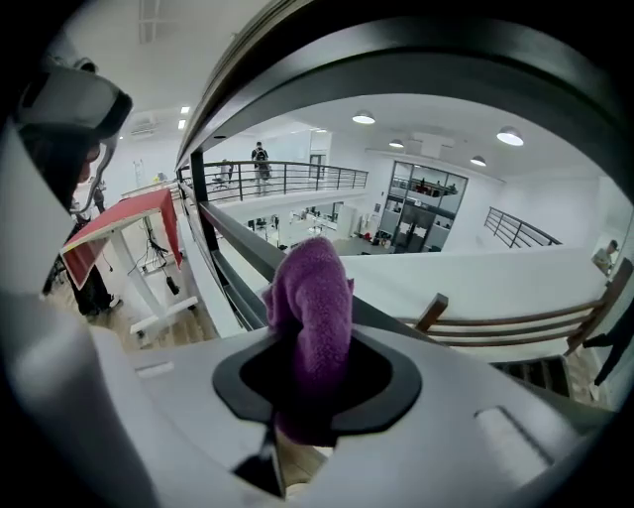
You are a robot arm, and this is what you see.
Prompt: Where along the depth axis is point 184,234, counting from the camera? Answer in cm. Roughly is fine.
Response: 160 centimeters from the camera.

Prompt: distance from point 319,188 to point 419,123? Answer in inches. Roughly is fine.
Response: About 170 inches.

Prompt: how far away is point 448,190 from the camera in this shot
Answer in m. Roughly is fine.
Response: 5.03 meters or so.

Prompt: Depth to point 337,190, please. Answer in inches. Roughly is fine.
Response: It's 214 inches away.

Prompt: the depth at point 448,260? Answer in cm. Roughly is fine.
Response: Looks like 118 centimeters.

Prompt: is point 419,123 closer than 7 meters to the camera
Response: yes

